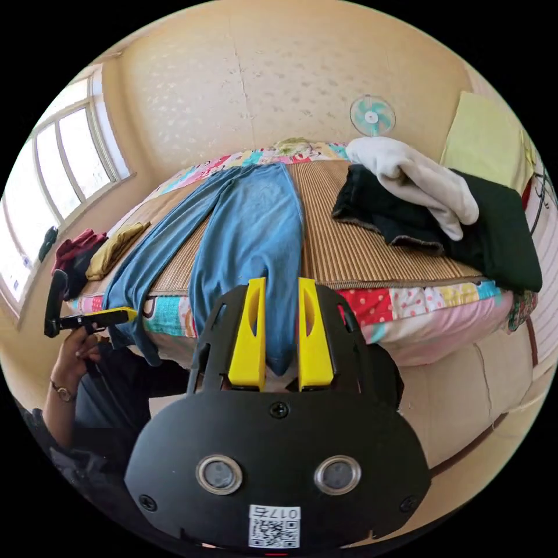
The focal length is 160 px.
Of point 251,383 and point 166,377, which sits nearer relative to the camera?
point 251,383

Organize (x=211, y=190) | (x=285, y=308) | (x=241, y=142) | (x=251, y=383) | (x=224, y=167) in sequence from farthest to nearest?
(x=241, y=142) → (x=224, y=167) → (x=211, y=190) → (x=285, y=308) → (x=251, y=383)

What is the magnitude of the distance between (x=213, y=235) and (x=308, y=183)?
357 mm

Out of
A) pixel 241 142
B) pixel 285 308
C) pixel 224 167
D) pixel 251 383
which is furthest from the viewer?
pixel 241 142

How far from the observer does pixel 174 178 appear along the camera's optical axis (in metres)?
1.081

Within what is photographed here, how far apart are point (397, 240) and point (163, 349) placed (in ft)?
1.782

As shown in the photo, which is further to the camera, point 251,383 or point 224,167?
point 224,167

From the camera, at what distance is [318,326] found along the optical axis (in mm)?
81

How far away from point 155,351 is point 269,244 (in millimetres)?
341

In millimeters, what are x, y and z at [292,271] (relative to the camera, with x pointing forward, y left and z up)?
(230, -15, 19)

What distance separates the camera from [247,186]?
522 mm

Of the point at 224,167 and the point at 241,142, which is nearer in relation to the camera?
the point at 224,167

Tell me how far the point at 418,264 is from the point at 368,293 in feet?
0.431

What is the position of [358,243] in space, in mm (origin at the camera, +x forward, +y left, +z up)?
(272, -140, 74)

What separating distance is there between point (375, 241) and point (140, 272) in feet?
1.727

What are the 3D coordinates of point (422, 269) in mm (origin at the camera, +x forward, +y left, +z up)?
(221, -246, 26)

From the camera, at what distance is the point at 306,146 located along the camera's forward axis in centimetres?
88.3

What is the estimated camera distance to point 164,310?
246 mm

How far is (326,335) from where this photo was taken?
7.7cm

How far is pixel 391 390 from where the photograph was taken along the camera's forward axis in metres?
0.161

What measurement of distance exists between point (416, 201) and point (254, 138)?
147.9 centimetres

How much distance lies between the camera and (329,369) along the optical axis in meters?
0.063

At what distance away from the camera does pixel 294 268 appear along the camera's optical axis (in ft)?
0.766
